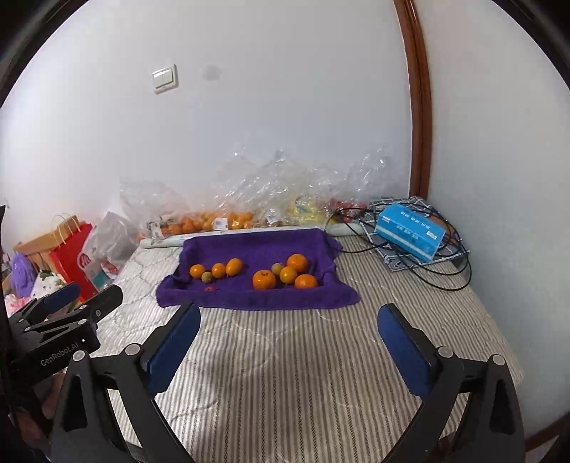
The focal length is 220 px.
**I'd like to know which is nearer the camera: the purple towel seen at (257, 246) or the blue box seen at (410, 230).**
blue box

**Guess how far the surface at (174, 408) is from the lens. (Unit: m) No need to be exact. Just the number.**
0.22

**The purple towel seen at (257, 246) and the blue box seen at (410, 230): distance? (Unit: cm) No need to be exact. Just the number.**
36

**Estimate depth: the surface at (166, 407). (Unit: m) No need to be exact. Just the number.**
0.21

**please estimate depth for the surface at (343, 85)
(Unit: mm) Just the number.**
515

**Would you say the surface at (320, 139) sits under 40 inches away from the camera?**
yes

